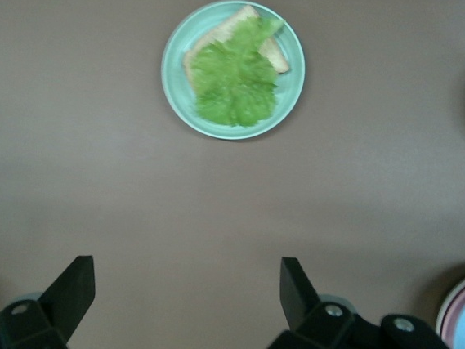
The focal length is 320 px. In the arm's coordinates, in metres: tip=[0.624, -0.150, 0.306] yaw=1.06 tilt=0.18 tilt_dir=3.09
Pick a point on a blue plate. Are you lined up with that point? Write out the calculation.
Blue plate: at (203, 20)
Going straight down, the gripper lands at: (217, 214)
Offset right in the picture ≈ -0.014 m
Offset up in the picture ≈ 0.285 m
Picture right, in the arm's axes = (cos(yaw), sin(yaw)) = (cos(1.06), sin(1.06)) = (0.489, 0.872)
Picture up, in the arm's axes = (-sin(yaw), cos(yaw)) = (-0.872, 0.489)
Move = offset right × picture right + offset up × picture up = -0.014 × (0.489, 0.872) + 0.285 × (-0.872, 0.489) = (-0.255, 0.127) m
Goal = tip + move = (0.624, -0.150) + (-0.255, 0.127) = (0.369, -0.023) m
Length of the move = √((-0.255)² + 0.127²) = 0.285 m
Lined up (within 0.02 m)? 0.285 ≥ 0.02, so no
